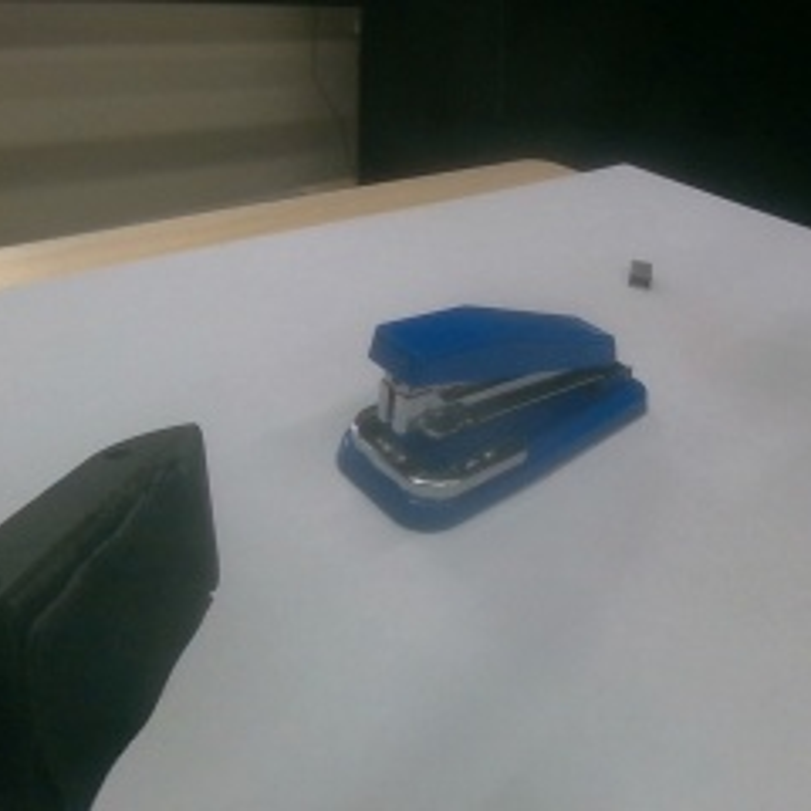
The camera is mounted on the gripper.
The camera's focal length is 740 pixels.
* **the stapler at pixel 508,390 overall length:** 4.4 inches
